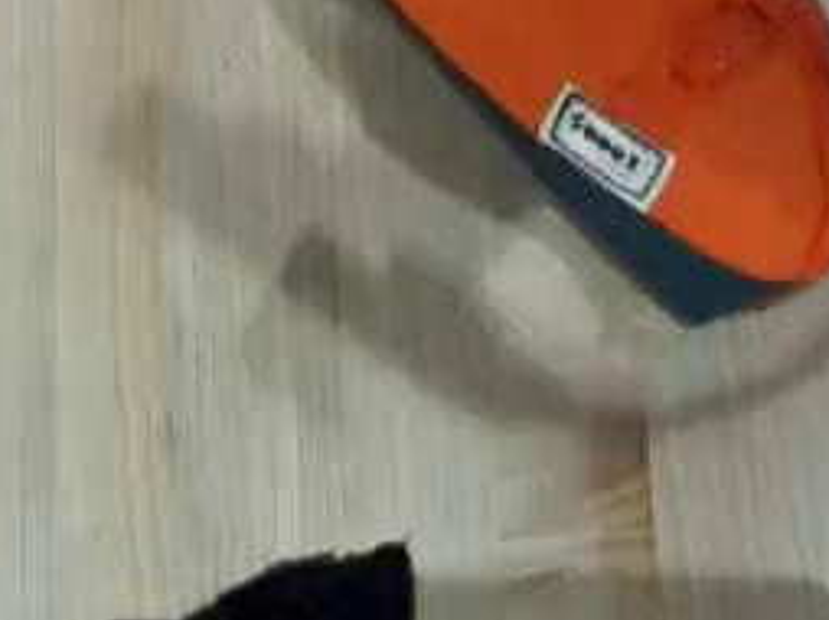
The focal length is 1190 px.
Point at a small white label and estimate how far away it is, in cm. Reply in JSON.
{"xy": [618, 155], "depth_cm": 32.0}
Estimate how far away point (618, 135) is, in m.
0.32
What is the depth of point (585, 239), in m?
0.36
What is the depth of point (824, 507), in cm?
34.6
